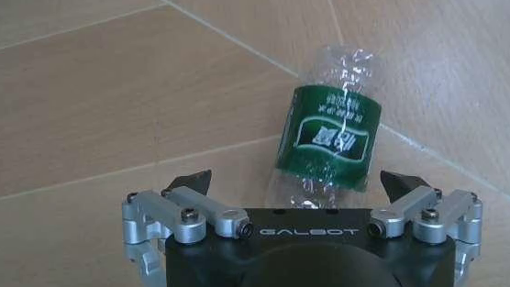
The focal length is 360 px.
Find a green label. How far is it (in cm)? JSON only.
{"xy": [333, 122], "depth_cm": 21.1}
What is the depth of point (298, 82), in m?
0.285
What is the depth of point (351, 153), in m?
0.210
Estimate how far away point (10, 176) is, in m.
0.297
